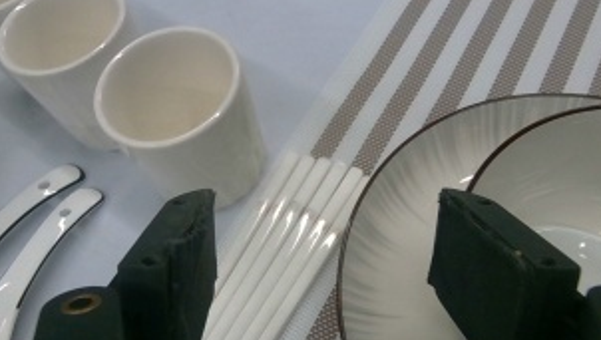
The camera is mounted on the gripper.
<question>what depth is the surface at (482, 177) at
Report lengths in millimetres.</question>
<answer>137 mm</answer>
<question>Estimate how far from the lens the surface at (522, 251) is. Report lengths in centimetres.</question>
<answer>7.2 cm</answer>
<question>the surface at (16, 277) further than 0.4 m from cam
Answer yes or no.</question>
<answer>no</answer>
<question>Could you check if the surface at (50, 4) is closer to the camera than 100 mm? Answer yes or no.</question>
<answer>no</answer>
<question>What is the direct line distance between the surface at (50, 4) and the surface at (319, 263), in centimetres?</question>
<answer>18.7 cm</answer>
